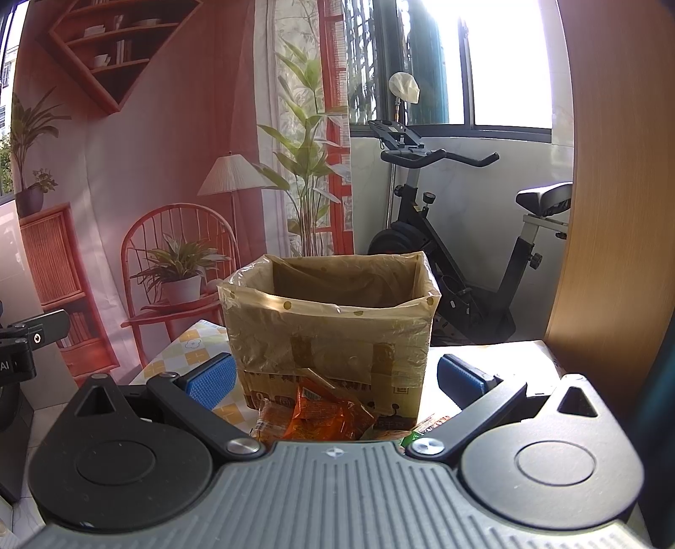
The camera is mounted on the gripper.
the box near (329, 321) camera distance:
38.4 centimeters
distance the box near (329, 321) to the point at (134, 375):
93.4 centimeters
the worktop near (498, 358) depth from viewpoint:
59.1 centimeters
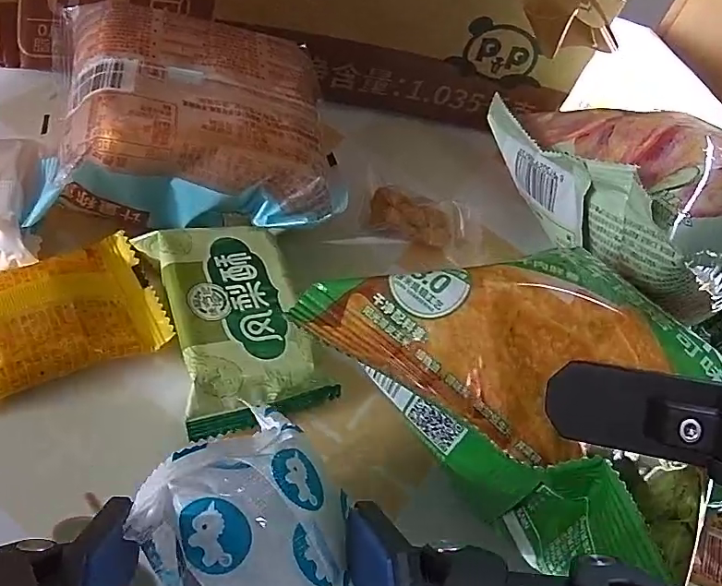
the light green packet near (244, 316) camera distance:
20.3 centimeters
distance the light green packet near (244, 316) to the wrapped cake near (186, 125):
6.3 centimeters
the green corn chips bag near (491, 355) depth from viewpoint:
16.5 centimeters
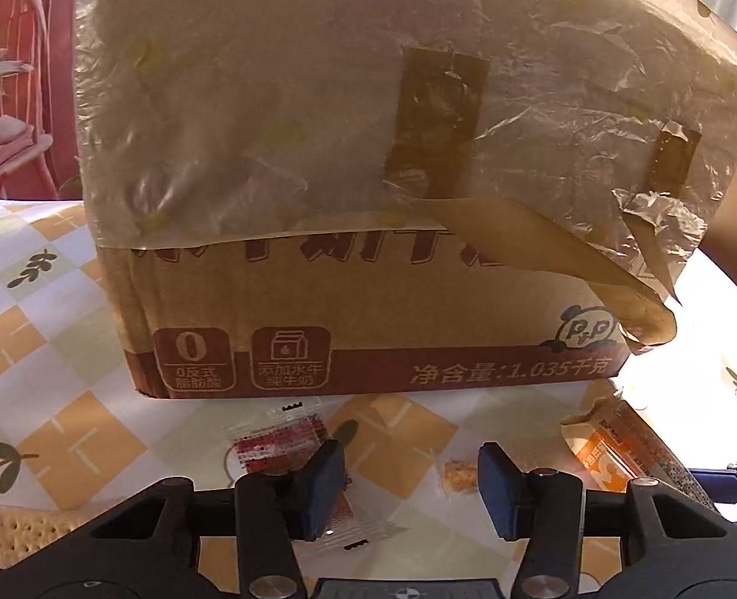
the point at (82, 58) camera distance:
11.1 centimeters
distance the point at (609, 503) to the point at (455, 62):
13.2 centimeters
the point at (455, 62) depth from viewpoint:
13.1 centimeters
